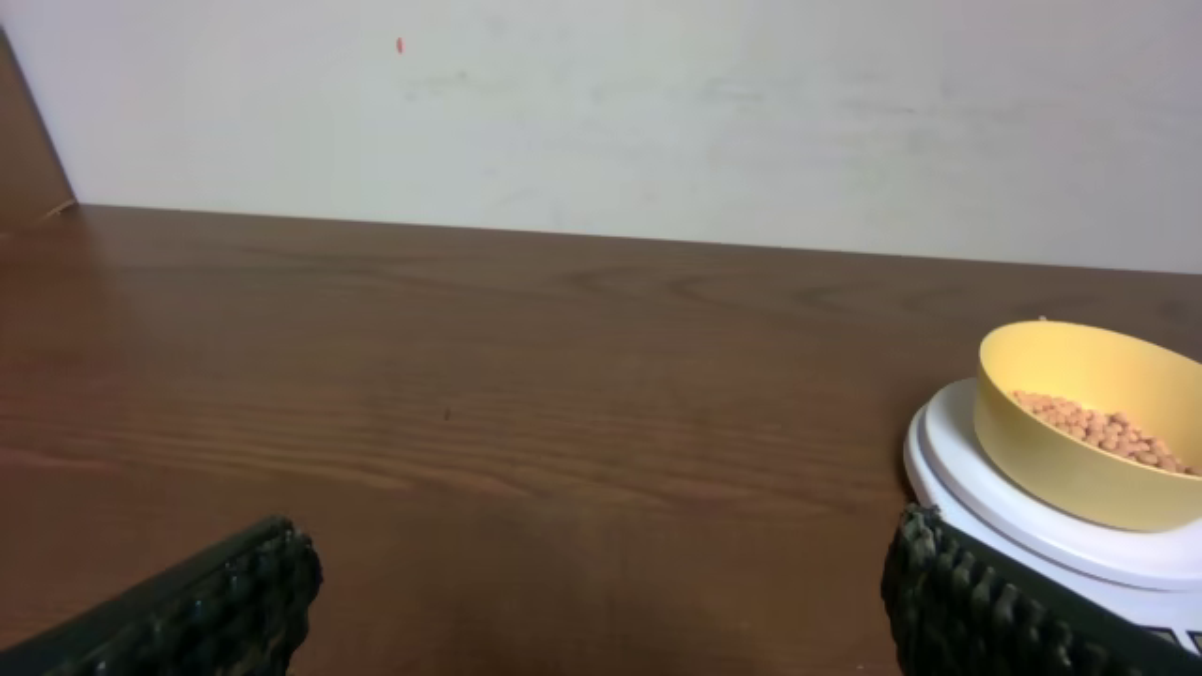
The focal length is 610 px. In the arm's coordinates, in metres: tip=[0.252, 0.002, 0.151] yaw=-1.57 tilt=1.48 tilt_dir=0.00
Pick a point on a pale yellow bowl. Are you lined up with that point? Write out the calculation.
Pale yellow bowl: pixel (1067, 442)
Going straight down, the gripper lands: below the image
Offset right in the image ≈ 0.198 m
Offset up in the image ≈ 0.130 m
Image right, in the arm's axes = (cos(yaw), sin(yaw)) = (cos(-1.57), sin(-1.57)) = (0.001, -1.000)
Image up, in the arm's axes = (-sin(yaw), cos(yaw)) = (1.000, 0.001)
Move = offset right × image right + offset up × image up = 0.198 × (0.001, -1.000) + 0.130 × (1.000, 0.001) = (0.130, -0.198) m
Goal = tip + move = (0.252, 0.002) + (0.130, -0.198) = (0.382, -0.196) m
Length of the move = √(0.130² + (-0.198)²) = 0.237 m
Lined up (within 0.02 m)? 0.237 ≥ 0.02, so no
